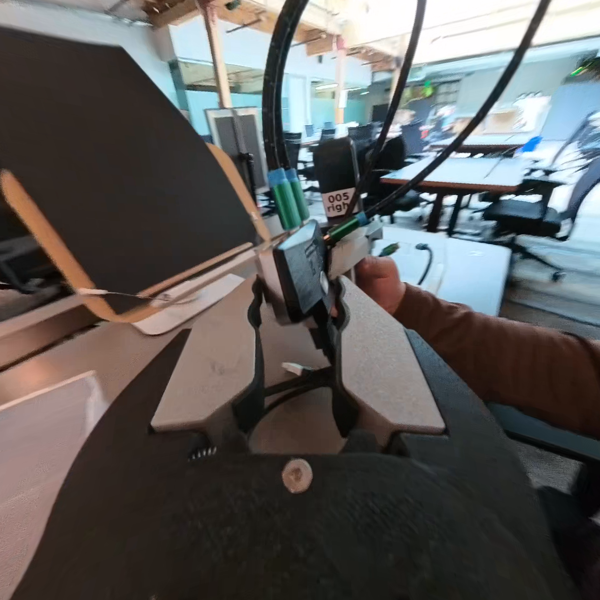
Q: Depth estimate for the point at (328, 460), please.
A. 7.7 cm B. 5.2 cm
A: B. 5.2 cm
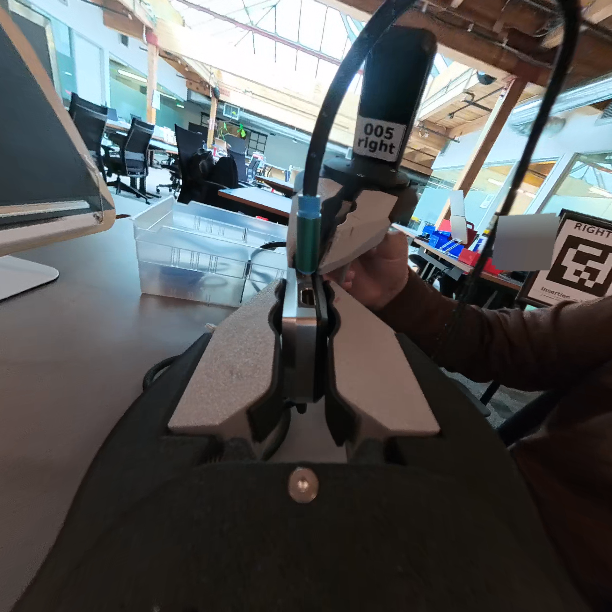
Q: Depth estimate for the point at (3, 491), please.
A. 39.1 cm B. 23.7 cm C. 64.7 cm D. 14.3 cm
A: D. 14.3 cm
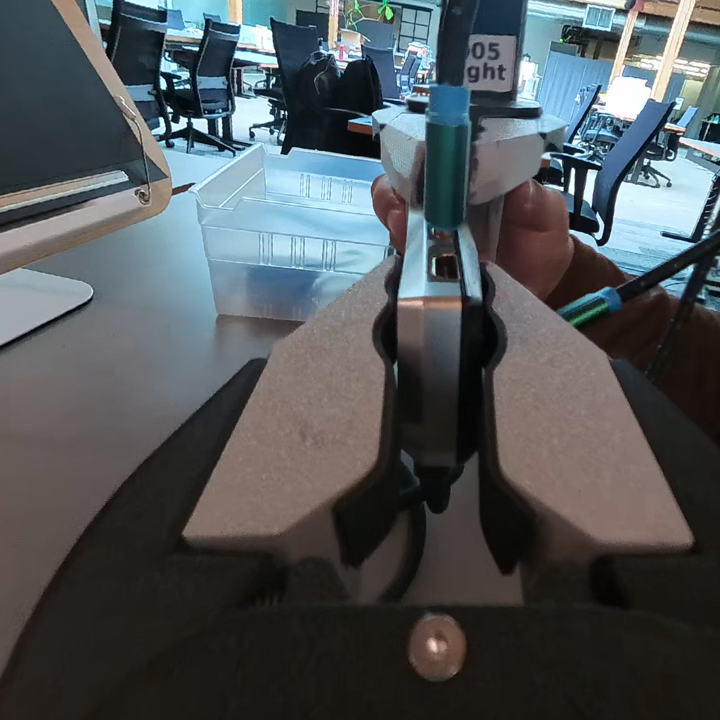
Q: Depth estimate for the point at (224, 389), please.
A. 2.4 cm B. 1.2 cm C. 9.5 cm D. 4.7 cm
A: C. 9.5 cm
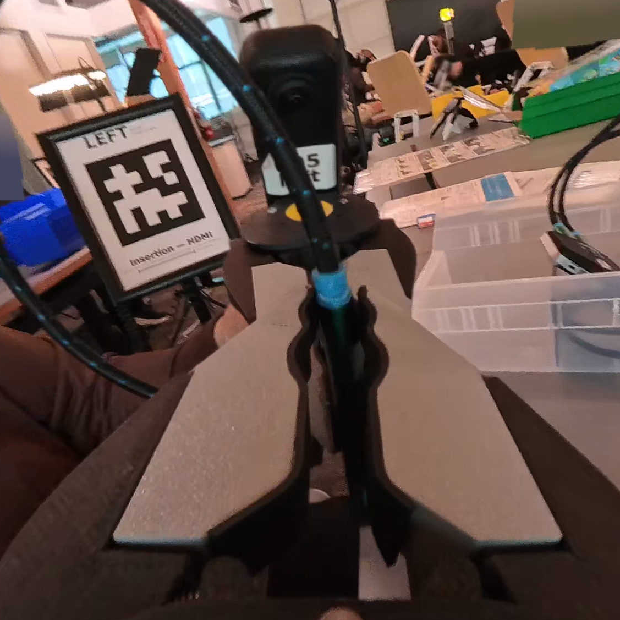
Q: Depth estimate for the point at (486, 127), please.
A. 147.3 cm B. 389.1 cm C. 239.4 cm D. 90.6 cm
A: A. 147.3 cm
